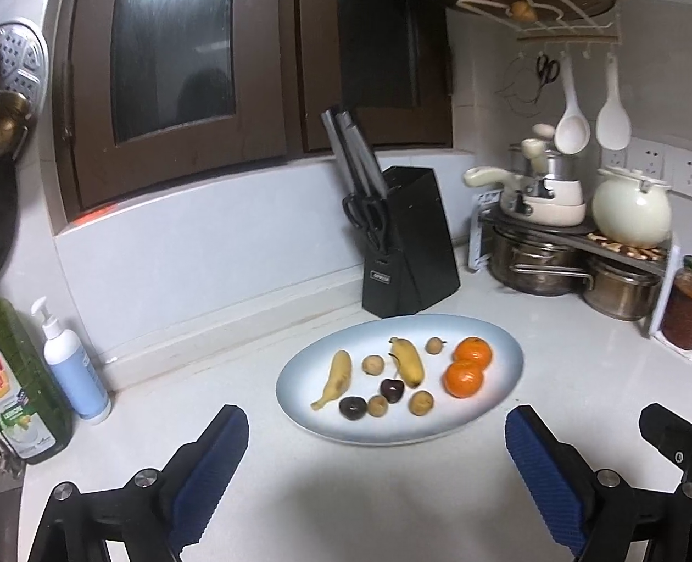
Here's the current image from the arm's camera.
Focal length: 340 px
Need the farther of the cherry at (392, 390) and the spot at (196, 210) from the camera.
I think the spot at (196, 210).
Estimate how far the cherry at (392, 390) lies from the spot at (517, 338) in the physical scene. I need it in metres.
Close to 0.229 m.
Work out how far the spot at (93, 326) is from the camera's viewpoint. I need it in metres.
0.390 m.
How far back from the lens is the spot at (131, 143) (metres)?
The depth is 0.389 m.
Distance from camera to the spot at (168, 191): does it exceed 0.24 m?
Yes.
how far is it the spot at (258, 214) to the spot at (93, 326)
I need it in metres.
Just about 0.301 m.
